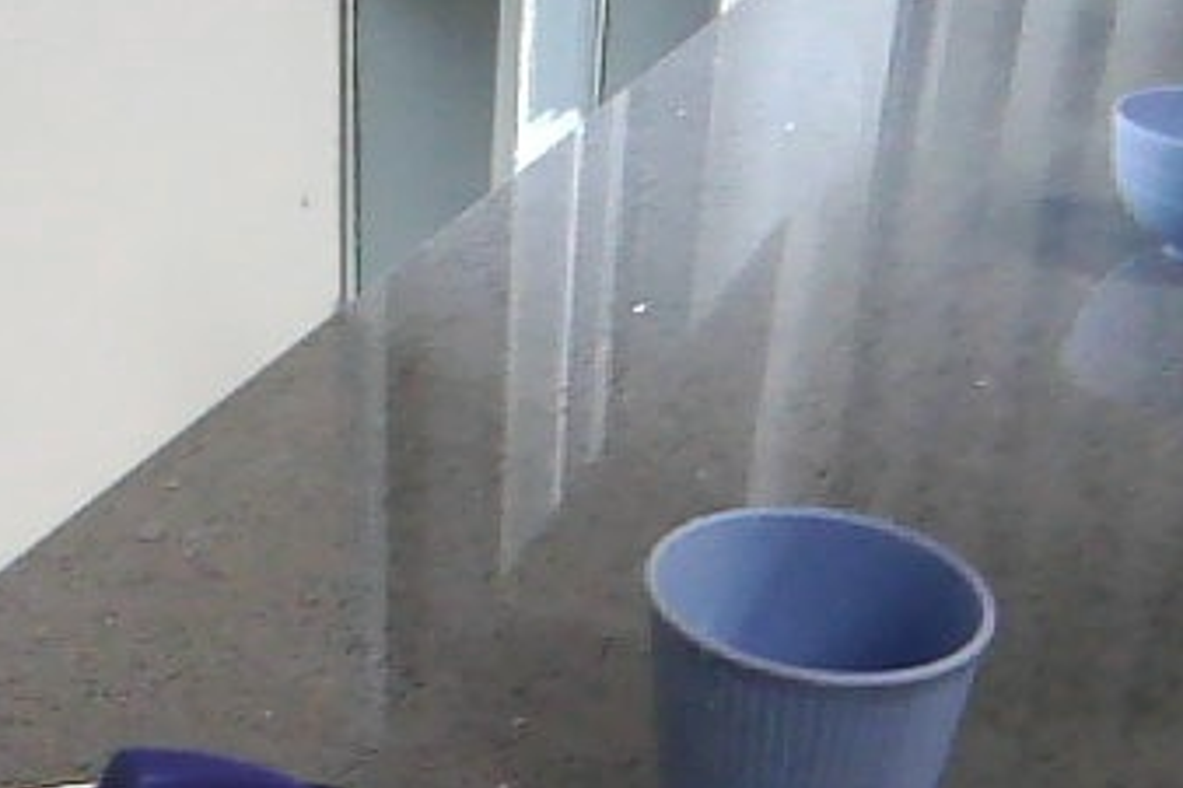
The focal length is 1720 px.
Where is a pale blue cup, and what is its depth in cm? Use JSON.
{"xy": [817, 635], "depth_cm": 45.5}
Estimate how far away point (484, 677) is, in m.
0.563
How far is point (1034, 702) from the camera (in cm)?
55.4
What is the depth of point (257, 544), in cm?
63.2
